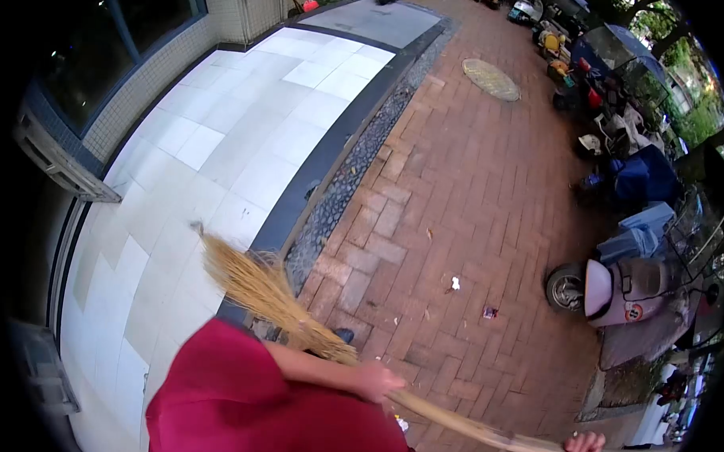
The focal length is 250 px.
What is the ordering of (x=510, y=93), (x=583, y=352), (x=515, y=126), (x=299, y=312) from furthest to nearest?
(x=510, y=93)
(x=515, y=126)
(x=583, y=352)
(x=299, y=312)

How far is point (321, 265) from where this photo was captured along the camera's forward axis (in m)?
1.254

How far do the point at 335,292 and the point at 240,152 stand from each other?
94.9 cm

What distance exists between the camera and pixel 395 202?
4.558ft

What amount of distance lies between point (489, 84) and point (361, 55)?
1.316 m

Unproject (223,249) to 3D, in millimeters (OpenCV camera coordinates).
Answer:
(-673, 110, 1051)

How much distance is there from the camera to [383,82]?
5.248 feet

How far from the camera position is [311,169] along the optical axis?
1264 millimetres

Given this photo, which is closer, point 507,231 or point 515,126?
point 507,231

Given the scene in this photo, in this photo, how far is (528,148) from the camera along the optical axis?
1.678 meters

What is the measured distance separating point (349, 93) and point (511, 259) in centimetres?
153.3

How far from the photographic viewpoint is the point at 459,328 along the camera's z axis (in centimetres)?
121.8

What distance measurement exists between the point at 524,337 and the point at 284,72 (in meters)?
2.461

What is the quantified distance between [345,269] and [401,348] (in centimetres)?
52.1

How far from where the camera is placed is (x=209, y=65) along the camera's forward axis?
5.014ft

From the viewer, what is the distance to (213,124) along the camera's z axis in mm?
1253

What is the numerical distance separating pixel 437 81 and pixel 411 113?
54.1 centimetres

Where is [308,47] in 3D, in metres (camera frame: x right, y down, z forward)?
(-0.478, -1.526, 1.651)

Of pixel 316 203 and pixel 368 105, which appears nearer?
pixel 316 203

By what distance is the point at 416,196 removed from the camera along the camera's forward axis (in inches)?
56.31

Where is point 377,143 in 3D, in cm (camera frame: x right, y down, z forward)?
(9.7, -54.1, 155.3)

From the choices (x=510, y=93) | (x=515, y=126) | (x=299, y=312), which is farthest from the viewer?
(x=510, y=93)
